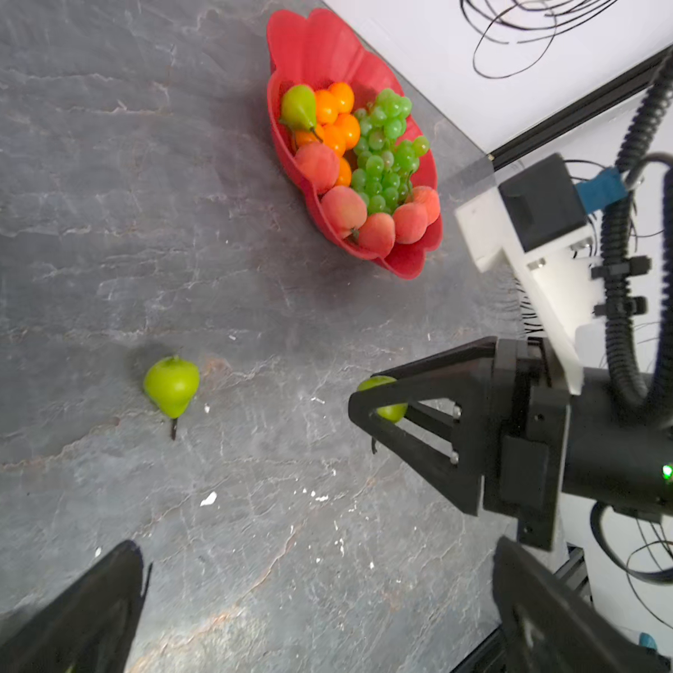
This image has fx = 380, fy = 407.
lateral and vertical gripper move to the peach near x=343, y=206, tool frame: Right by 0.025m / up by 0.038m.
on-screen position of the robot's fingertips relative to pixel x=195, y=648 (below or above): Above.
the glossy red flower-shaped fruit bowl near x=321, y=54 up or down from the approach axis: Up.
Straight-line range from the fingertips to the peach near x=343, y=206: 0.290m.
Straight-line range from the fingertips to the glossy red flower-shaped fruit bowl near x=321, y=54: 0.420m.
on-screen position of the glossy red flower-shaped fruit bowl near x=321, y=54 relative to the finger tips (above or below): Above.
